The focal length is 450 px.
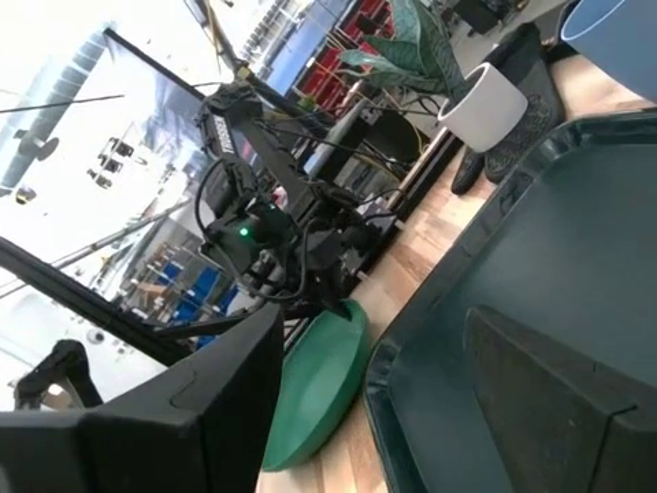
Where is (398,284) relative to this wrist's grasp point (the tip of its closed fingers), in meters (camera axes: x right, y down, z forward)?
(0.095, 0.038, 0.561)

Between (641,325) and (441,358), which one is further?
(441,358)

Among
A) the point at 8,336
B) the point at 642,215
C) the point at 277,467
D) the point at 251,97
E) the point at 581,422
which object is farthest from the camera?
the point at 8,336

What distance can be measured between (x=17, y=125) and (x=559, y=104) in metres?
4.562

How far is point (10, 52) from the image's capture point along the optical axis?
12.071ft

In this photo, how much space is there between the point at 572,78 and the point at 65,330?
455.4cm

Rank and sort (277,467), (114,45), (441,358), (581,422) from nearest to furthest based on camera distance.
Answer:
(581,422) < (441,358) < (277,467) < (114,45)

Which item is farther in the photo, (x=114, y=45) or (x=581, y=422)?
(x=114, y=45)

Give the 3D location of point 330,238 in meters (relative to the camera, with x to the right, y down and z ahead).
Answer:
(0.003, -0.010, 0.611)

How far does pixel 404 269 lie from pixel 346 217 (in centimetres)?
14.7

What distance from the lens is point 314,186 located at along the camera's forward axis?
750 millimetres

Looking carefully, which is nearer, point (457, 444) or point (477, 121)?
point (457, 444)

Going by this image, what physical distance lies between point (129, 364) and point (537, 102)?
4384 mm

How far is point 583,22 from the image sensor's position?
0.374 m

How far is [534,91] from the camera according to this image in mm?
630

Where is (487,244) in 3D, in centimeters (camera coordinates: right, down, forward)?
(18.1, -0.2, 49.8)

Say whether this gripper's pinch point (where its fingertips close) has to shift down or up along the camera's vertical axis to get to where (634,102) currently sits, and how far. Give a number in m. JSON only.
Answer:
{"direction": "up", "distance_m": 0.161}

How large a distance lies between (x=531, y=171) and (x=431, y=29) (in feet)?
0.797

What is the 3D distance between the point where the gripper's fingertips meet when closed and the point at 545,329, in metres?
0.287

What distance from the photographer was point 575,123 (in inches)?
17.74

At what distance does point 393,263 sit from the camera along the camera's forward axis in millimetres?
748

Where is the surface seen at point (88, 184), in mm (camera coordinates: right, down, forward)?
(-2332, -605, 4323)

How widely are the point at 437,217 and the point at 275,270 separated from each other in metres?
0.271

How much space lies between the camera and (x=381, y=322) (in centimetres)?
64.5

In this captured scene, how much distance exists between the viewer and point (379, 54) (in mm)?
638

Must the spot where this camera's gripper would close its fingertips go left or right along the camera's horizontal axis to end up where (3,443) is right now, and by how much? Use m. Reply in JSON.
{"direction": "left", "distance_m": 0.037}

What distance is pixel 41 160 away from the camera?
4.068 m
